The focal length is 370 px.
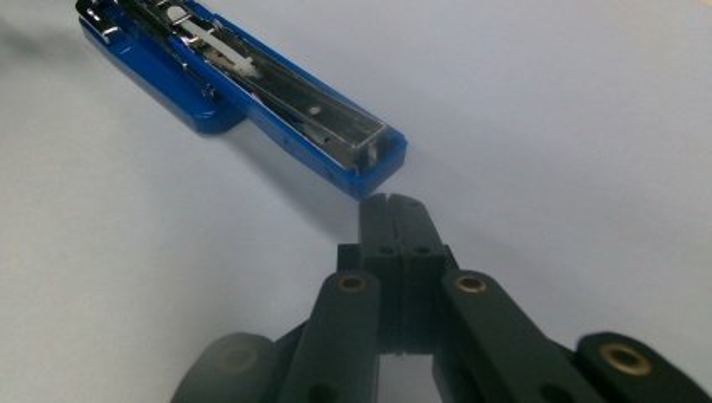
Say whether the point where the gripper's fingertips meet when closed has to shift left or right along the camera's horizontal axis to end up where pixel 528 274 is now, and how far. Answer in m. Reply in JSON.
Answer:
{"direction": "right", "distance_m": 0.051}

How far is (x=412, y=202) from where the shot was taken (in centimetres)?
10.2

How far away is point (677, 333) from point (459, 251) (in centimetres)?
7.1

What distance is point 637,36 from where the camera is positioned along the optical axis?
19.8 cm

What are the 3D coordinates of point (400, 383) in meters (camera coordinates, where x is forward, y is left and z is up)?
(0.109, -0.014, -0.055)

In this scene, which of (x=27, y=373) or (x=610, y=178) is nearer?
(x=27, y=373)

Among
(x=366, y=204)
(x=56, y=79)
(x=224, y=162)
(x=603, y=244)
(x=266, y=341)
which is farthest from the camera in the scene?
(x=56, y=79)

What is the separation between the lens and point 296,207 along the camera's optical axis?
144 millimetres

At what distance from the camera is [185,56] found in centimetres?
15.3

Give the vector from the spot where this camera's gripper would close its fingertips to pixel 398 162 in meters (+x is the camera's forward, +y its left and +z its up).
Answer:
(0.002, -0.005, 0.019)

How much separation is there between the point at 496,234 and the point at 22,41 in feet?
0.895

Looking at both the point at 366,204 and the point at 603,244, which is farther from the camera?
the point at 603,244

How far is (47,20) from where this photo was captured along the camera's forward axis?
21.8cm

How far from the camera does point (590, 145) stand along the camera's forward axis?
0.157 m

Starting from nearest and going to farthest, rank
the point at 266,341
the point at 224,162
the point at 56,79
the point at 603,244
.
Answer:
1. the point at 266,341
2. the point at 603,244
3. the point at 224,162
4. the point at 56,79

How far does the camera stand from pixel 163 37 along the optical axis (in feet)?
0.547

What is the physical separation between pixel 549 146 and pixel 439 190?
55 millimetres

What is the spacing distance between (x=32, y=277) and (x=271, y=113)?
0.342 feet

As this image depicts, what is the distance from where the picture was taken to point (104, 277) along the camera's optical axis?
5.10 inches

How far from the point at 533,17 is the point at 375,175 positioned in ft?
0.550

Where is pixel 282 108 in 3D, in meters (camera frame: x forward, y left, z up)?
(0.126, 0.025, 0.032)

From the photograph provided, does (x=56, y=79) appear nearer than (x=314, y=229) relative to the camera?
No

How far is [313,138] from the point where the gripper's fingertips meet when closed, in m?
0.035

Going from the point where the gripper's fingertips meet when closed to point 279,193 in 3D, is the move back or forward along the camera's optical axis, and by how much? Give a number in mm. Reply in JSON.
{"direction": "forward", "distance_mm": 35}

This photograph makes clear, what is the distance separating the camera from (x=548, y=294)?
123 millimetres

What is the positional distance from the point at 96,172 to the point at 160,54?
0.064 metres

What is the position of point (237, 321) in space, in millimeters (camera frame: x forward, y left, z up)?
(120, 39, -40)
